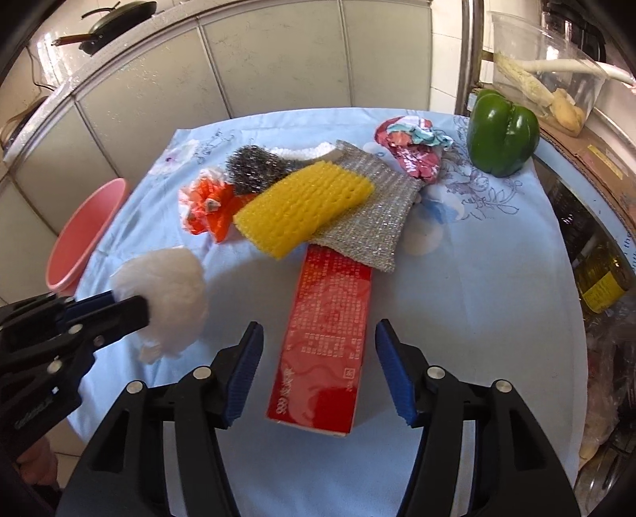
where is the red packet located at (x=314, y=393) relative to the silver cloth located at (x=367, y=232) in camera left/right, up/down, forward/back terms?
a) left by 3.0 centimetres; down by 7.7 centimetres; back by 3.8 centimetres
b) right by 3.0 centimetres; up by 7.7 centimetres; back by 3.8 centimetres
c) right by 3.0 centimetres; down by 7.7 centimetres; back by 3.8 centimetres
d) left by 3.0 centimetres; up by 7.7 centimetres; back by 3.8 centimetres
a) left by 3.0 centimetres; down by 7.7 centimetres; back by 3.8 centimetres
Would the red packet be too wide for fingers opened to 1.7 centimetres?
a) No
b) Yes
b) Yes
